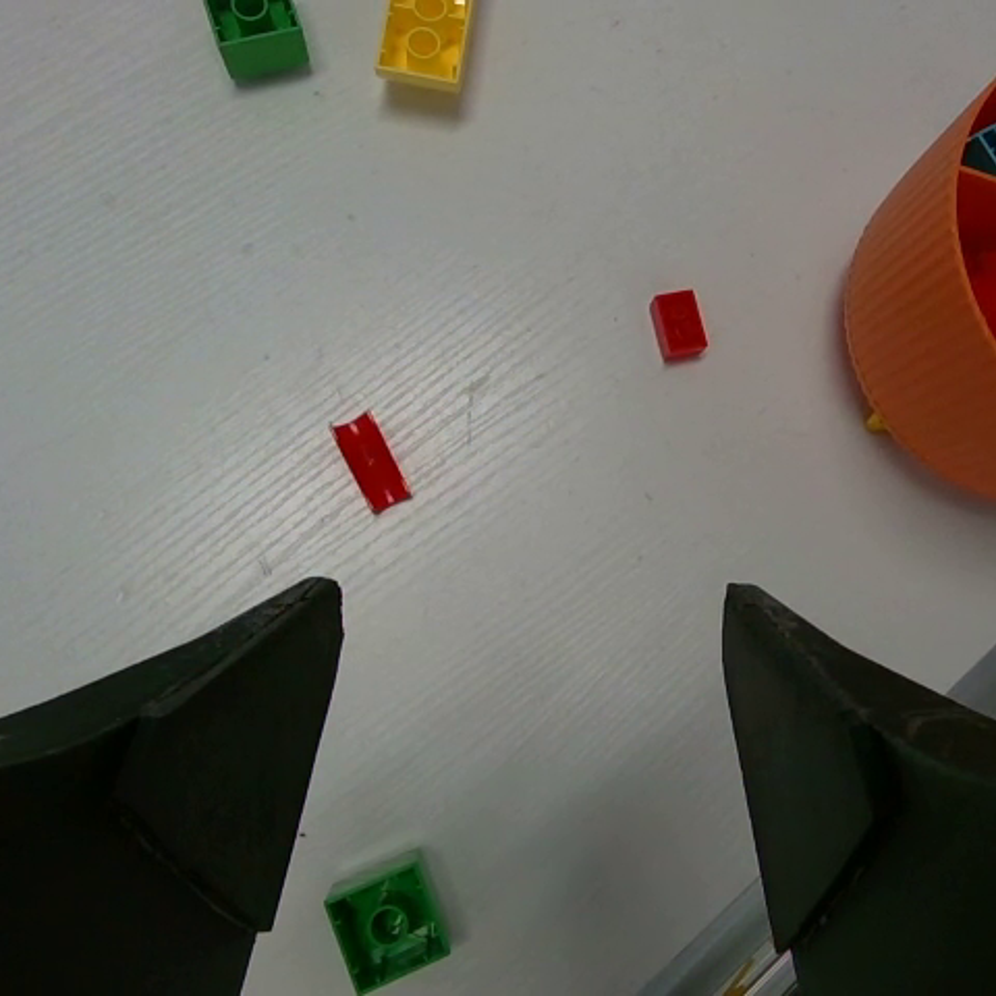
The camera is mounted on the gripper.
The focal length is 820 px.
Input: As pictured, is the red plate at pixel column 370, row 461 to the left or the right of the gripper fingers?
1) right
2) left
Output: 2) left
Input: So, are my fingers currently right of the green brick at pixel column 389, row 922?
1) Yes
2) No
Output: 1) Yes
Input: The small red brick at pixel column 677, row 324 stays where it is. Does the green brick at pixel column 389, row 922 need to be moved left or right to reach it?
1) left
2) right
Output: 2) right
